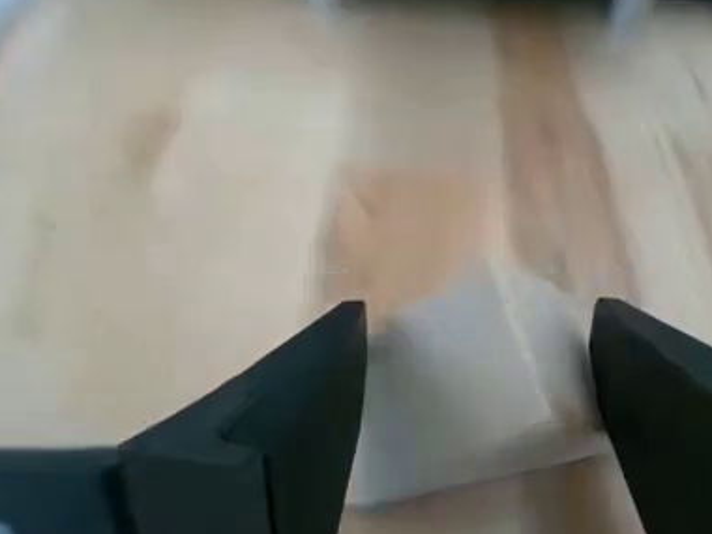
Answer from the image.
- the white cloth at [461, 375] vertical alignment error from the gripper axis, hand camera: 0.4 inches down.
